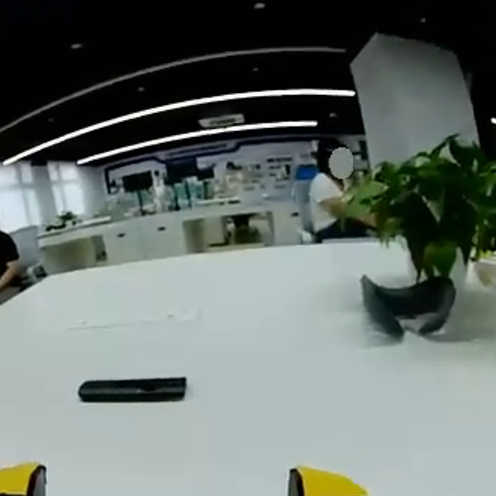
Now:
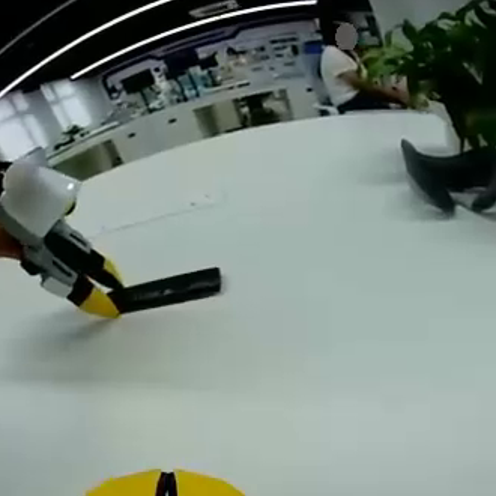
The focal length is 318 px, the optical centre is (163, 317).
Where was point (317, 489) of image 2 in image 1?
out of view
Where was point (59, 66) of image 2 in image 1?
[70, 148]
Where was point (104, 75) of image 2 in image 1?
[107, 168]
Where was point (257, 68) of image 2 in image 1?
[250, 187]
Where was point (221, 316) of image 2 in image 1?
[178, 419]
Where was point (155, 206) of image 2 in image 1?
[135, 312]
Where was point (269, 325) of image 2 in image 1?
[221, 429]
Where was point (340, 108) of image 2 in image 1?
[318, 236]
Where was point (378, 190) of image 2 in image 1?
[335, 317]
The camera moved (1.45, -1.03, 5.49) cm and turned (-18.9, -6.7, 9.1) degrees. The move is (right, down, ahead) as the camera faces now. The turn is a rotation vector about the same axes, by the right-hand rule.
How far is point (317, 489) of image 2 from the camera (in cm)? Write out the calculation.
In image 1: out of view, so can't triangulate
Estimated depth ≈ 16.2 cm
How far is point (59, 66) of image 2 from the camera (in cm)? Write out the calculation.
In image 1: (70, 148)
Lens distortion: too large to triangulate
Estimated depth ≈ 347.1 cm
